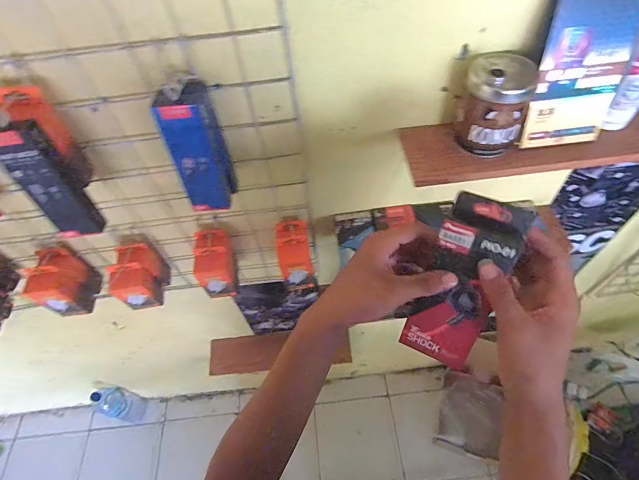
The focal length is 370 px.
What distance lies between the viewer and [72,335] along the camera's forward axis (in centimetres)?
117.4

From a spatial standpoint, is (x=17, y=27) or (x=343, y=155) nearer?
(x=17, y=27)

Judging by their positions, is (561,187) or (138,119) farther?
(561,187)

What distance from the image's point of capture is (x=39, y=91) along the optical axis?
40.0cm

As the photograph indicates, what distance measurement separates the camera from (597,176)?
2.063ft

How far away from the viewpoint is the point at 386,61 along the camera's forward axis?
17.12 inches

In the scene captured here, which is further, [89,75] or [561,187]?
[561,187]

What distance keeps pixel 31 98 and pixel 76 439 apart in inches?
60.28

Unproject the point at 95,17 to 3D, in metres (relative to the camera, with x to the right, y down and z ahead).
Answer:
(-0.220, -0.219, 0.362)

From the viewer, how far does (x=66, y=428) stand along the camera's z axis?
144.0 centimetres

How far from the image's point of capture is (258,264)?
0.749 meters

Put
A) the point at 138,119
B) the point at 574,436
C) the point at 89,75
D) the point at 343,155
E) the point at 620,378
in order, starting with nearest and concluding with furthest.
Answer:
1. the point at 89,75
2. the point at 138,119
3. the point at 343,155
4. the point at 574,436
5. the point at 620,378

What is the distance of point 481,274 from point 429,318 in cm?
8.1

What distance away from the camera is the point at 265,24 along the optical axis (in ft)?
1.254

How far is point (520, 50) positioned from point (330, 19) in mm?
219

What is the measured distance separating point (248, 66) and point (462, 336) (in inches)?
14.81

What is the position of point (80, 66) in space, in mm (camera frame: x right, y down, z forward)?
(-256, -186, 394)

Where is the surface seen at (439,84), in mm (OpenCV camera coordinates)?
(149, -193, 455)

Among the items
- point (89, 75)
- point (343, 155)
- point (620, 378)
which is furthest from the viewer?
point (620, 378)

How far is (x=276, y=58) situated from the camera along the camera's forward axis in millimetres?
415

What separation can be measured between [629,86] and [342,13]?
350 millimetres

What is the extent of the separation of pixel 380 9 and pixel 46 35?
0.340 meters

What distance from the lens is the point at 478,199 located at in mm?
339
